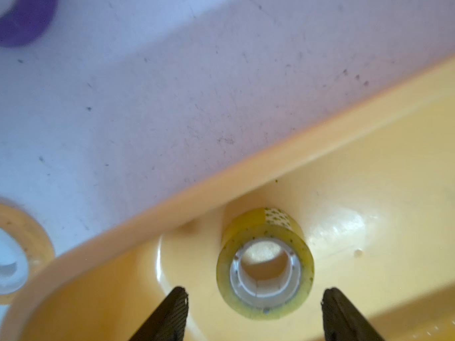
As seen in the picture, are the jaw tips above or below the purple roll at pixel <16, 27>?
Below

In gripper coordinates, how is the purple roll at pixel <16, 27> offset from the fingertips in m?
Left: 0.095 m, then up: 0.097 m, then forward: 0.043 m

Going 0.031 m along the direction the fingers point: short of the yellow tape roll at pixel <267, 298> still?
No

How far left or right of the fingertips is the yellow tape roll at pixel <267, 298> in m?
Right: 0.007 m

